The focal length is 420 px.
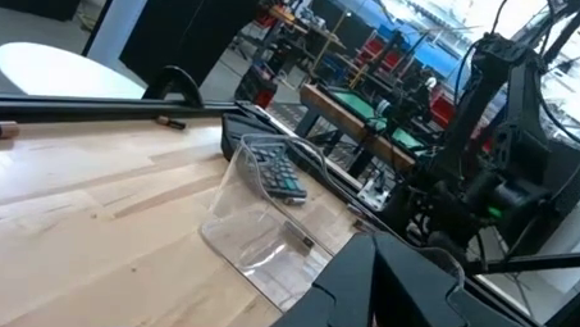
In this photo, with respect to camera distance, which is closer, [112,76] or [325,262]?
[325,262]

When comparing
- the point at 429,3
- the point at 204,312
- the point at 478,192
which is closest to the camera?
the point at 204,312

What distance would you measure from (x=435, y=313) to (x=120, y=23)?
269.8 cm

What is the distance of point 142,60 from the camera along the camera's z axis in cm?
324.6

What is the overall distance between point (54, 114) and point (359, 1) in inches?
187.90

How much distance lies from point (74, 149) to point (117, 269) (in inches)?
6.56

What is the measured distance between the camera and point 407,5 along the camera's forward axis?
487.5 centimetres

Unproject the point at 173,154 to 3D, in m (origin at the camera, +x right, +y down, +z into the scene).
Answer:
(-0.147, -0.011, 0.553)

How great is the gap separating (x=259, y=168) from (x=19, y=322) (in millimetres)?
390

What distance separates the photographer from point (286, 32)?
4.908m

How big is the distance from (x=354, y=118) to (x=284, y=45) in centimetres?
326.0

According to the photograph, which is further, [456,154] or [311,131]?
[311,131]

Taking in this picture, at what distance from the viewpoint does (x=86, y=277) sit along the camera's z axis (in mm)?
313

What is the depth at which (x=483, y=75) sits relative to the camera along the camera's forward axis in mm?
686

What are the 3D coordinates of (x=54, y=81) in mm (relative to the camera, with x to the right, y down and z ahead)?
(-531, -185, 1013)

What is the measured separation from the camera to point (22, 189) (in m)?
0.356

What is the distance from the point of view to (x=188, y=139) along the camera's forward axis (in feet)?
2.023

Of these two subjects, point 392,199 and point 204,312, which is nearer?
point 204,312

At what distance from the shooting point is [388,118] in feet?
6.194

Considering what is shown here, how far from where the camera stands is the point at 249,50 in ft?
16.894

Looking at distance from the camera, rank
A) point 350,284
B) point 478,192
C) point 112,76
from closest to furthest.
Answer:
point 350,284 → point 478,192 → point 112,76

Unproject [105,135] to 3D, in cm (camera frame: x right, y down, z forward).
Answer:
(-20.7, -3.2, 49.8)

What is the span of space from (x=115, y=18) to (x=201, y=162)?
2.195 metres
